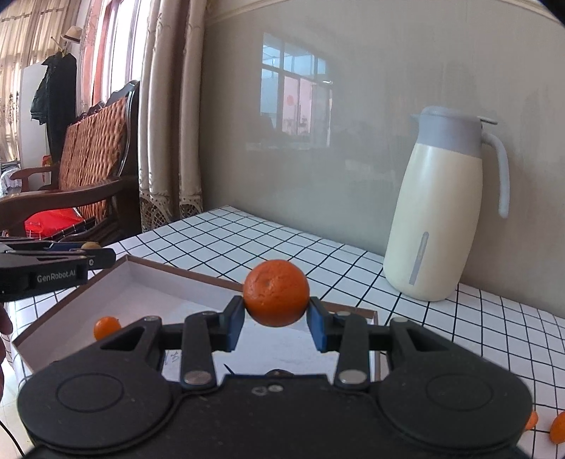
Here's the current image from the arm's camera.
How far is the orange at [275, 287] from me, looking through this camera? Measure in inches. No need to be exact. 5in
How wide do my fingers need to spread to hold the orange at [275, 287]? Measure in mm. 36mm
